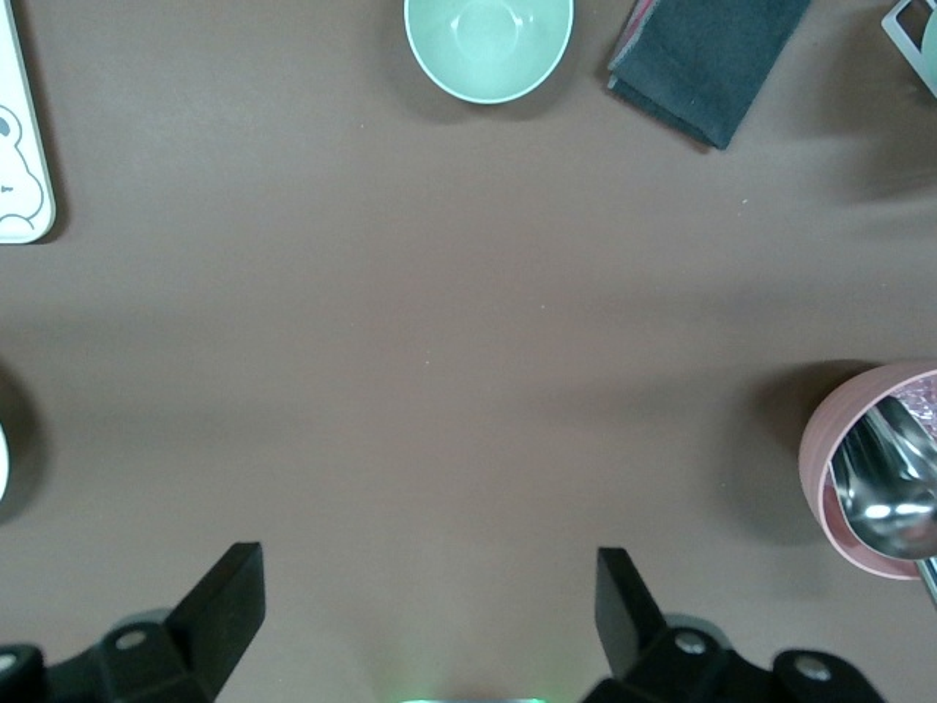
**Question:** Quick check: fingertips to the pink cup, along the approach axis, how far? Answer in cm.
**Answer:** 29.9

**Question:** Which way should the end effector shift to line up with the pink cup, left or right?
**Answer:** right

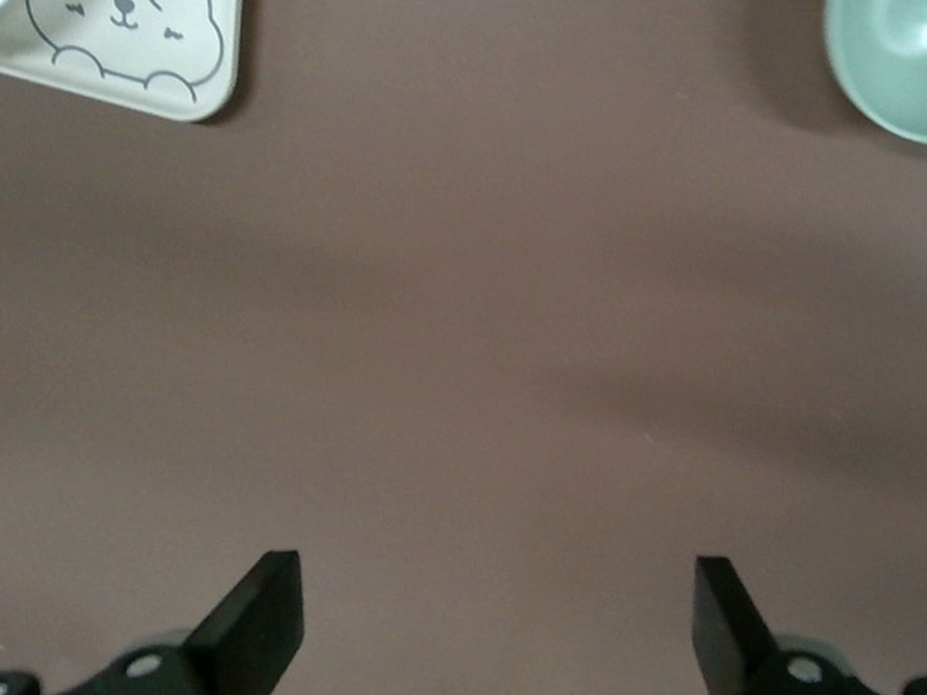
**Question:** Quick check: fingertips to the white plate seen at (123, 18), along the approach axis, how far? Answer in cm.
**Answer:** 23.7

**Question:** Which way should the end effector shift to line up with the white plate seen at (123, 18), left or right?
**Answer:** left

